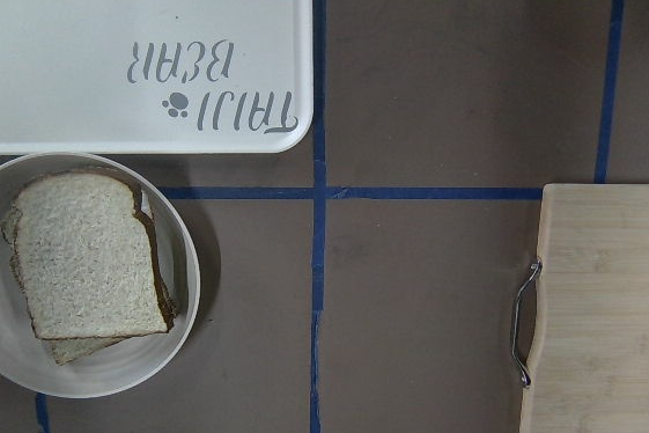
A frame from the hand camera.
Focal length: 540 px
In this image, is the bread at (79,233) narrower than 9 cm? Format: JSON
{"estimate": false}
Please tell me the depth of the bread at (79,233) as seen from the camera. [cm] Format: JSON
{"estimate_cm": 41.7}
